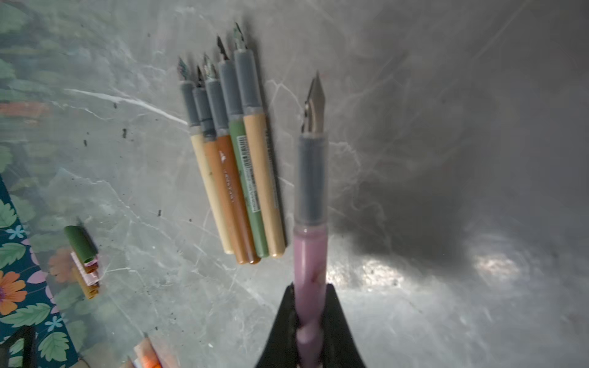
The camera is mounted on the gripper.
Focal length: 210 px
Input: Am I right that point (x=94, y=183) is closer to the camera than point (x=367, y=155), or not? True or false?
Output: false
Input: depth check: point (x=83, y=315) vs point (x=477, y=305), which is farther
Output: point (x=83, y=315)
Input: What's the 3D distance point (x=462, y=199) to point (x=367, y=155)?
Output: 4.2 cm
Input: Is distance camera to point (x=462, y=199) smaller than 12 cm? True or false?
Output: true
